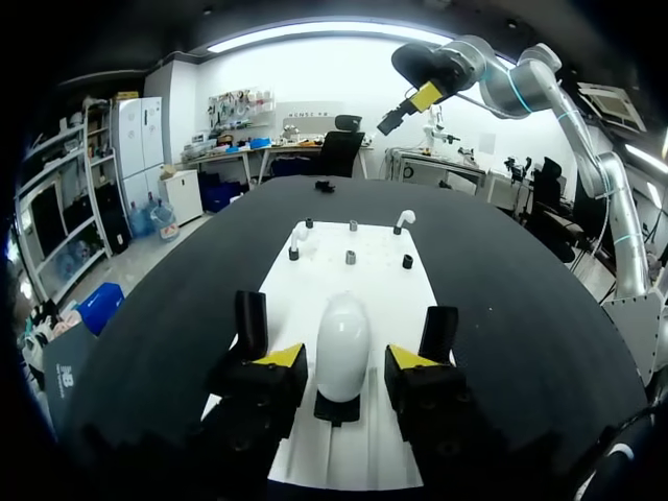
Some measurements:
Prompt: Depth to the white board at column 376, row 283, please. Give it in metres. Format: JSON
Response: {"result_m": 0.205}

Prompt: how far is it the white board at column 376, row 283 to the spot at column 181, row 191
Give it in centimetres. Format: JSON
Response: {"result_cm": 271.9}

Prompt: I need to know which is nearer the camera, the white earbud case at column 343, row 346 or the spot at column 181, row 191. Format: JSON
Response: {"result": "white earbud case at column 343, row 346"}

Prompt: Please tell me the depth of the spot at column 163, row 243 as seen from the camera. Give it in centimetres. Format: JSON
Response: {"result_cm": 172.2}

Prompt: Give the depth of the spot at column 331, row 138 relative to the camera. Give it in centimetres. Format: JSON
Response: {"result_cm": 173.4}

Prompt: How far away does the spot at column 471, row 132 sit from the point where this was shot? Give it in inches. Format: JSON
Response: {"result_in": 90.4}

